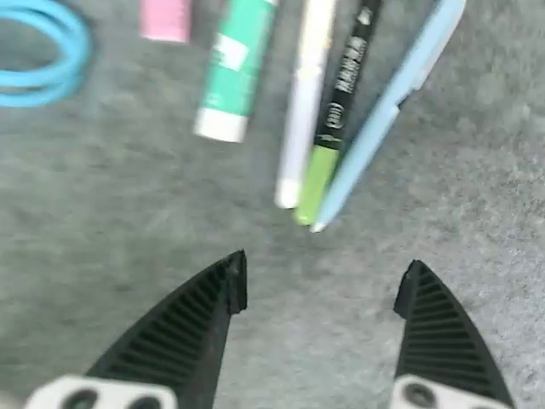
whats closer to the camera pixel <415, 338> or pixel <346, 244>
Answer in a sentence.
The nearer one is pixel <415, 338>.
From the camera, how far is pixel <278, 189>? Measure in inches. No need to be exact. Tell me briefly.
Somewhere near 8 in.
What's the distance from my viewpoint to pixel <152, 196>? Measure in inches. No need to be exact. Tell me briefly.
Somewhere near 8 in.
How far does pixel <2, 349> lie from the point of view of this shot? Measure in inches. No need to be exact. Answer in a sentence.
I'd say 8 in.
In this photo, does pixel <120, 260> lie less than 5 in from the point the shot was taken from? Reply YES or NO.
NO
